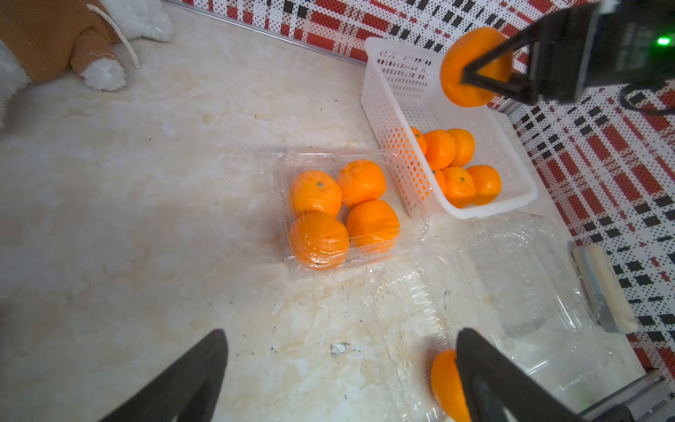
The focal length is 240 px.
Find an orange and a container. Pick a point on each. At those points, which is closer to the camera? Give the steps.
Orange: at (486, 178), depth: about 44.1 cm
Container: at (296, 161), depth: about 38.1 cm
Depths: 38.1 < 44.1
Closer to the camera: container
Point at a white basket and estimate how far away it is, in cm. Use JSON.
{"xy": [413, 88], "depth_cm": 55.7}
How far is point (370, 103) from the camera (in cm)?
45.9
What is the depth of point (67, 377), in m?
0.198
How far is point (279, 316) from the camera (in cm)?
27.8
